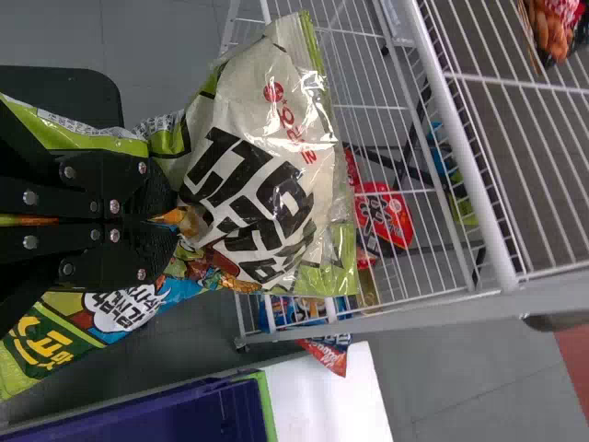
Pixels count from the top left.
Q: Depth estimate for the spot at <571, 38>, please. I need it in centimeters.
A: about 33.3 cm
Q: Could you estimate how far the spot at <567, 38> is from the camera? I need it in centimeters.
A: about 33.3 cm
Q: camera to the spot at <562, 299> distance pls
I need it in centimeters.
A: about 20.0 cm
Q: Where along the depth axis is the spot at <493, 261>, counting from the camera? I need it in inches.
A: about 9.7 in
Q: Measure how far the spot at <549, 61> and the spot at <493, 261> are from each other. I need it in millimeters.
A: about 235 mm
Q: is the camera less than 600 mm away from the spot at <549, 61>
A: yes
